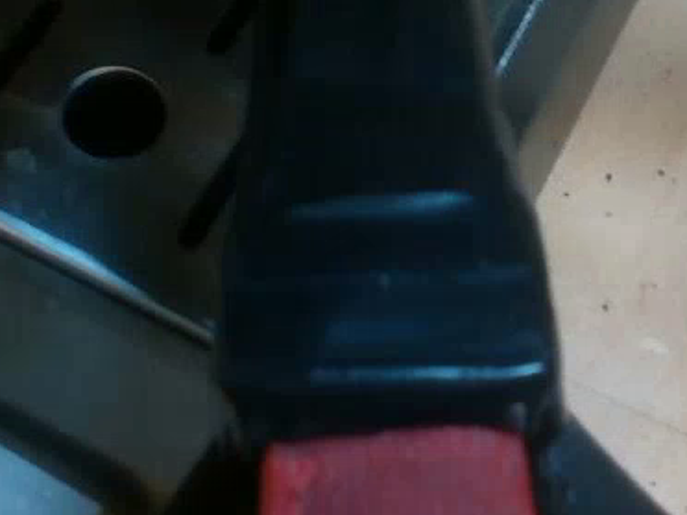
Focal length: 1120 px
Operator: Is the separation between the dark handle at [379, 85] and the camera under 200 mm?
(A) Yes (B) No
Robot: (A)
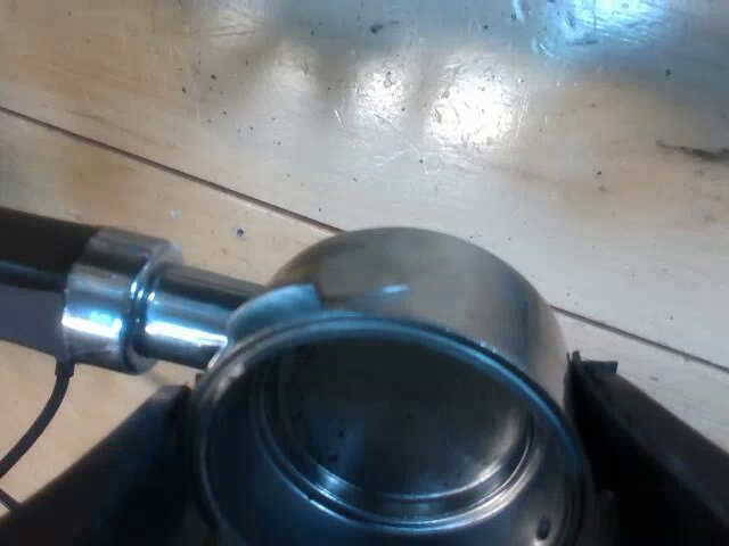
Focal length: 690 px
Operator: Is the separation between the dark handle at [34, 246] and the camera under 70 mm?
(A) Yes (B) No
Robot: (B)
